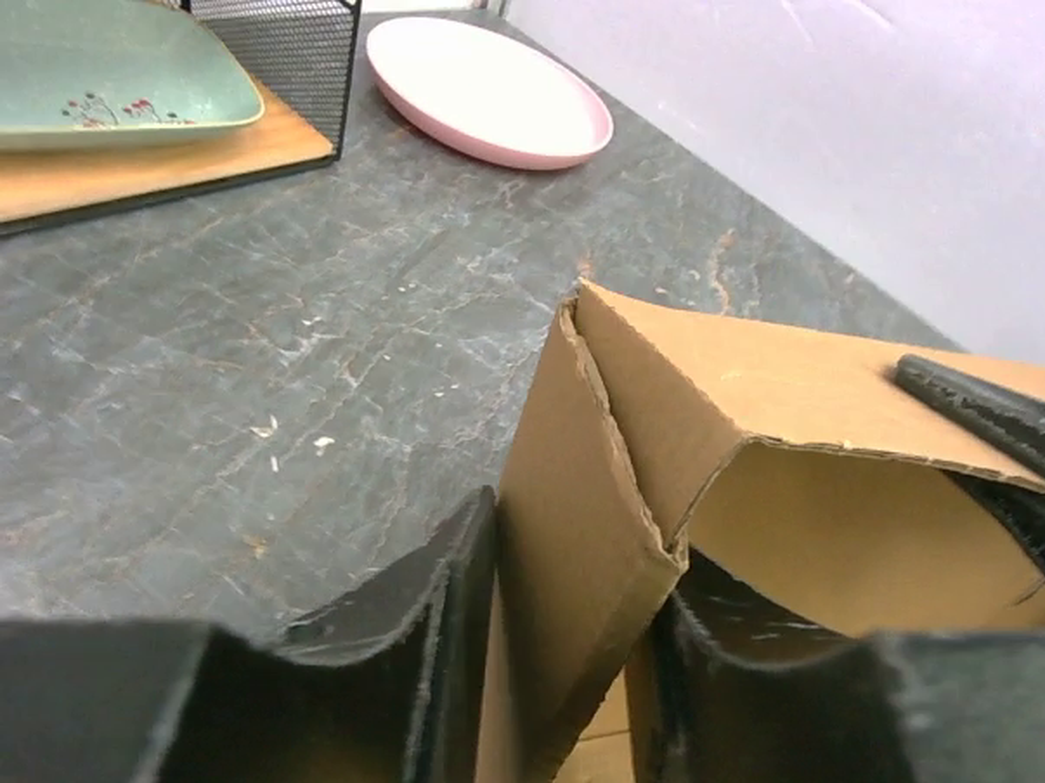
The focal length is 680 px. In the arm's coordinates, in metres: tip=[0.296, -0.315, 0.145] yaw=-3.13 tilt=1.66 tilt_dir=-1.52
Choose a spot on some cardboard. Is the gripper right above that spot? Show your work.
Cardboard: pixel (765, 442)
Going straight down, the gripper lands at: (557, 503)
Offset right in the picture ≈ 0.007 m
Offset up in the picture ≈ -0.035 m (as if seen from straight overhead; perspective puts the point's pixel above the landing spot)
Picture right, in the arm's axes = (cos(yaw), sin(yaw)) = (cos(-3.13), sin(-3.13)) = (-1.000, -0.012)
Picture up, in the arm's axes = (-sin(yaw), cos(yaw)) = (0.012, -1.000)
Move = offset right × picture right + offset up × picture up = 0.007 × (-1.000, -0.012) + (-0.035) × (0.012, -1.000) = (-0.007, 0.035) m
New position = tip + move = (0.296, -0.315) + (-0.007, 0.035) = (0.289, -0.280) m
Length of the move = √((-0.007)² + 0.035²) = 0.036 m
Lined up (within 0.02 m)? 0.036 ≥ 0.02, so no
